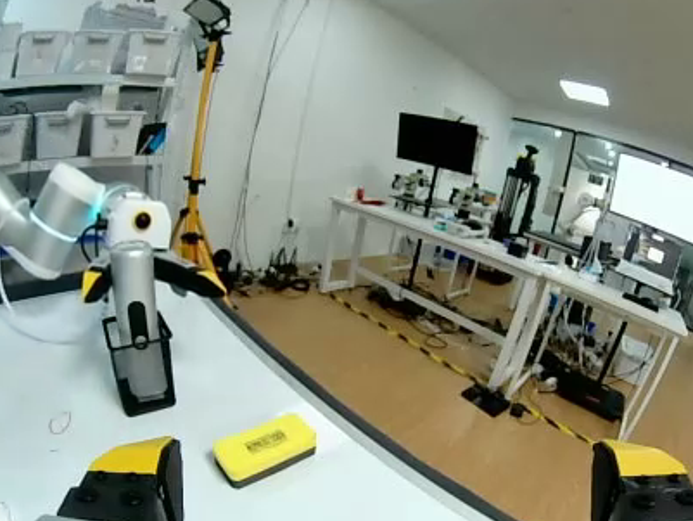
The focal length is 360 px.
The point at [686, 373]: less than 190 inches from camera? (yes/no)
Yes
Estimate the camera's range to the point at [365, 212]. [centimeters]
236.0 centimeters
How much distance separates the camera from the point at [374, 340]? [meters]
2.240 meters
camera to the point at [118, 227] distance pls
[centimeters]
39.3 centimeters
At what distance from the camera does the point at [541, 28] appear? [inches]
96.8 inches
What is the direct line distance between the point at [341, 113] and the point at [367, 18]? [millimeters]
999 millimeters
